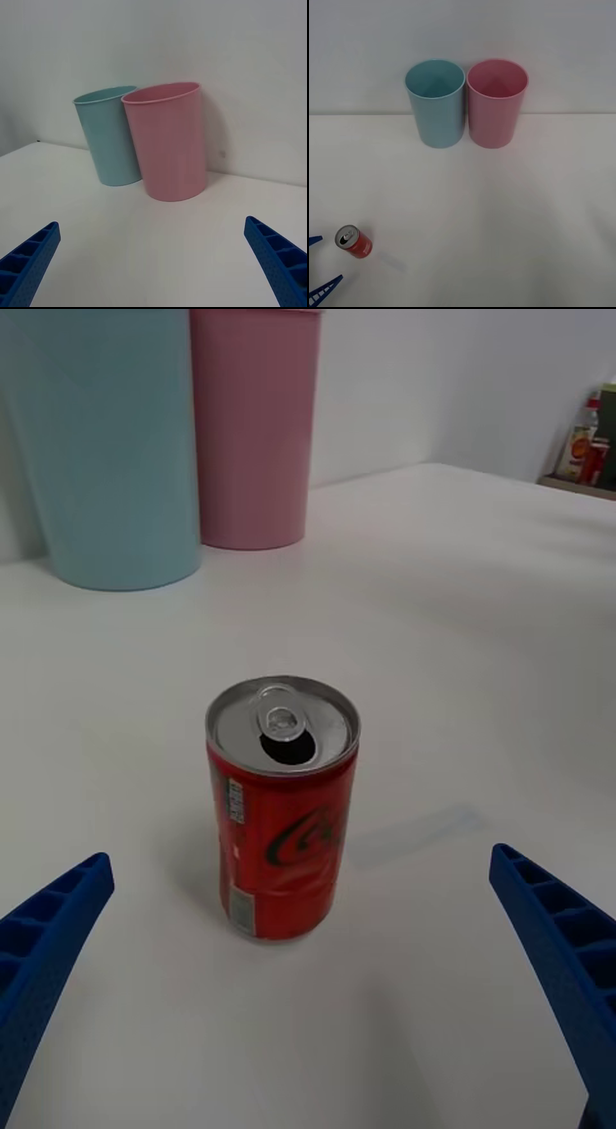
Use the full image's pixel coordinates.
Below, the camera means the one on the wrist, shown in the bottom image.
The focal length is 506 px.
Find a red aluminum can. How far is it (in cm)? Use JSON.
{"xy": [284, 809], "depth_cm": 16.0}
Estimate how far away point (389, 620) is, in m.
0.46
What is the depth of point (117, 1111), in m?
0.16
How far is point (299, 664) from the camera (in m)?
0.39
